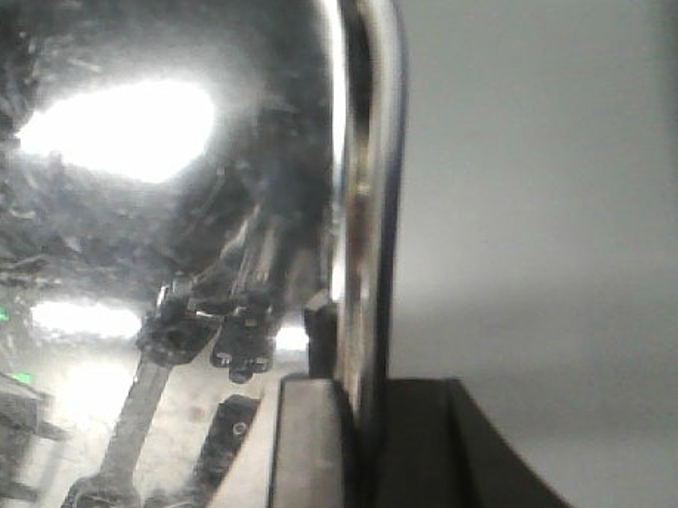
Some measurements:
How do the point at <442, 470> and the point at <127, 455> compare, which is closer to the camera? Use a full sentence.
In this photo, of the point at <442, 470> and the point at <127, 455>, the one closer to the camera is the point at <442, 470>.

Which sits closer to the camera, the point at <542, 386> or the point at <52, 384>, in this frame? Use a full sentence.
Weighing the point at <542, 386> against the point at <52, 384> for camera distance, the nearer is the point at <52, 384>.

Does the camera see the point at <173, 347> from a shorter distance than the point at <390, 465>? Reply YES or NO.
NO

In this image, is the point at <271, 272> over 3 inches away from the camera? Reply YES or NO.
YES

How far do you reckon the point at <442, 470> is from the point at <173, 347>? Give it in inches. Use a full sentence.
The 3D distance between the point at <442, 470> and the point at <173, 347> comes to 3.7 inches.

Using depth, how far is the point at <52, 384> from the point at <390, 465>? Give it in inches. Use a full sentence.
distance from the point at <52, 384> to the point at <390, 465> is roughly 4.4 inches

